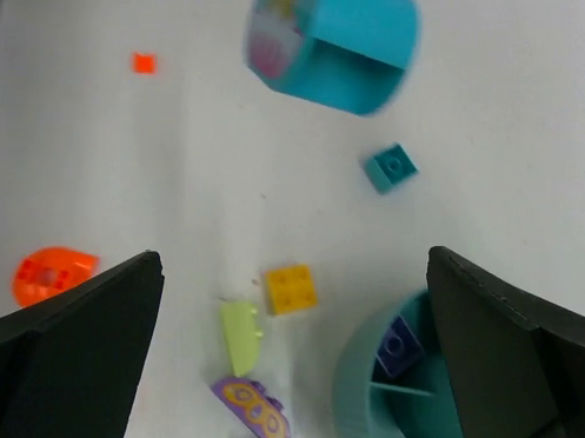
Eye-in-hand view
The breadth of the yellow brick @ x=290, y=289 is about 1.4 inches.
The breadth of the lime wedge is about 1.0 inches.
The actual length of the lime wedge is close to 1.8 inches.
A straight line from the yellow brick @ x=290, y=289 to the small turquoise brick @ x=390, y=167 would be 5.6 inches long.
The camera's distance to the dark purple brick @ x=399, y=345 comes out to 12.4 inches.
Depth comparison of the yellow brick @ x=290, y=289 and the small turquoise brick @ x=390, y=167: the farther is the small turquoise brick.
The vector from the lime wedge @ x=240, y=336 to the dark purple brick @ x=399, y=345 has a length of 4.2 inches.
